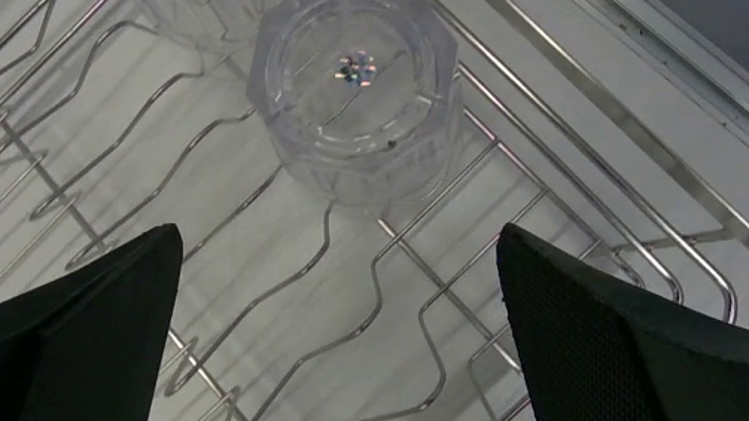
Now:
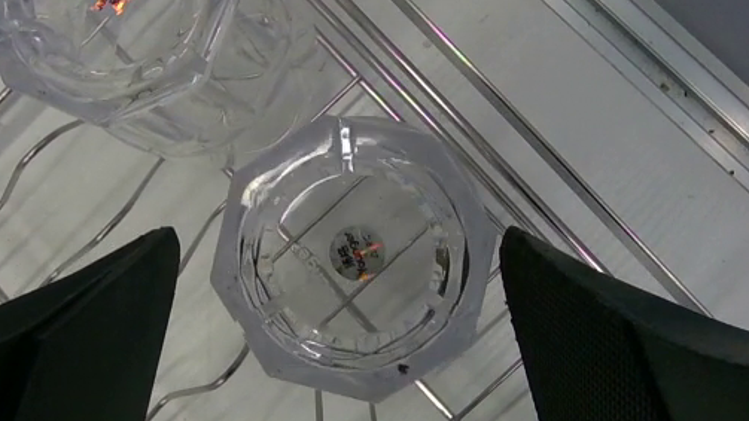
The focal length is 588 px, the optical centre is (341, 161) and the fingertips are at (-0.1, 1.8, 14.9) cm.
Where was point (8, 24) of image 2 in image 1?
out of view
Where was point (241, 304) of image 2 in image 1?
[269, 107]
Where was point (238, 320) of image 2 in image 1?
[266, 121]
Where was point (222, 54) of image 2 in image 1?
out of view
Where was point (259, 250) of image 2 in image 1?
[282, 68]
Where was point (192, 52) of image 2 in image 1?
out of view
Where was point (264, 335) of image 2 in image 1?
[284, 133]
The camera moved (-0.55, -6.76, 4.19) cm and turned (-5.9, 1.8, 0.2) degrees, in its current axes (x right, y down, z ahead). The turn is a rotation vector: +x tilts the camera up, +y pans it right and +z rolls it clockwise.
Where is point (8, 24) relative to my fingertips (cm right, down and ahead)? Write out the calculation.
In image 1: out of view, so can't triangulate
Depth ≈ 14.3 cm
Right of the camera = (x - centre x) × depth / focal length = (8 - 341) × 14.3 / 588 = -8.1 cm
Down from the camera = (y - centre y) × depth / focal length = (24 - 161) × 14.3 / 588 = -3.3 cm
From the fingertips = (right, down, depth) - fingertips = (-8.1, -3.3, 14.3) - (-0.1, 1.8, 14.9) = (-8.0, -5.1, -0.6) cm
Between the fingers? no
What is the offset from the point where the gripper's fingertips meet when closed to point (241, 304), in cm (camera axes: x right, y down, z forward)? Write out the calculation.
In image 1: (269, 107)
Lens distortion: small
Without the rotation = (269, 107) rotated by (5.9, -1.8, -0.2) degrees = (249, 45)
Shift in y = 45 - 304 = -259 px
Pixels from centre = 45 - 161 = -116 px
Depth = (focal length × move down - pixels from centre × move ahead) / shift = (588 × (-6.76) - (-116) × 4.19) / (-259) = (-3974.88 - (-486.04)) / (-259) = -3488.84 / (-259) = 13.5 cm
Right of the camera = (x - centre x) × depth / focal length = (241 - 341) × 13.5 / 588 = -2.3 cm
Down from the camera = (y - centre y) × depth / focal length = (304 - 161) × 13.5 / 588 = 3.3 cm
From the fingertips = (right, down, depth) - fingertips = (-2.3, 3.3, 13.5) - (-0.1, 1.8, 14.9) = (-2.2, 1.5, -1.4) cm
Between the fingers? maybe
